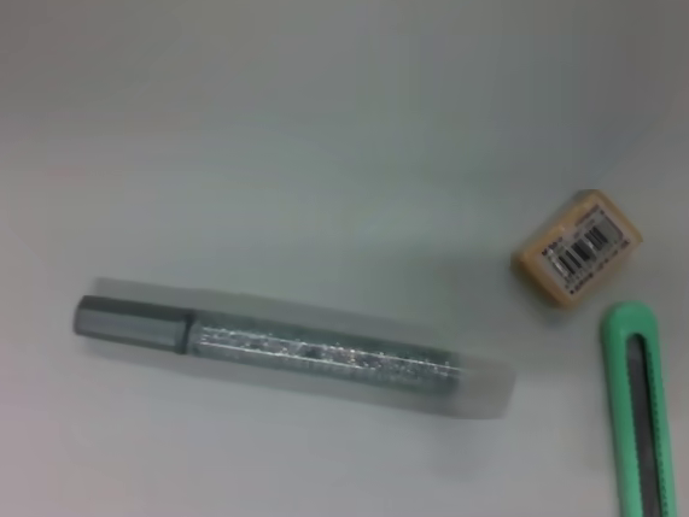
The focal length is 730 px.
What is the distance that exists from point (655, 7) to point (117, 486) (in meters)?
0.222

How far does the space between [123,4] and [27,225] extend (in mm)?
74

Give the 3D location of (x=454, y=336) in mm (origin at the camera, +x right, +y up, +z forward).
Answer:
(34, -24, 225)

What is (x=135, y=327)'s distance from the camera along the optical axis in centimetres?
21.3

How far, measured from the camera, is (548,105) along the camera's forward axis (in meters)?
0.228

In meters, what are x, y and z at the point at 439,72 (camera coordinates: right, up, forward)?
(0.030, 0.058, 0.228)

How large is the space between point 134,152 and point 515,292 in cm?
12.5

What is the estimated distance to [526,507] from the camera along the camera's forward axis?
224 millimetres

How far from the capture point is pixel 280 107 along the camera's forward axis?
0.227 meters

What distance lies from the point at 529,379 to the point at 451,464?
1.39 inches

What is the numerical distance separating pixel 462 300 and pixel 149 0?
5.27 inches

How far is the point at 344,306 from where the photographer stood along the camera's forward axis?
0.738 ft

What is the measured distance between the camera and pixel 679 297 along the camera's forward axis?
0.226 meters

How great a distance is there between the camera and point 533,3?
22.9 cm

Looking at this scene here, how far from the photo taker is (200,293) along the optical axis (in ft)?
0.736

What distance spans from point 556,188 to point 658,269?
4.0 centimetres

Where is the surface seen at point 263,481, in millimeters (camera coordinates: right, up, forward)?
(-24, -67, 223)

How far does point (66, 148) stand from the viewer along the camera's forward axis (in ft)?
0.739
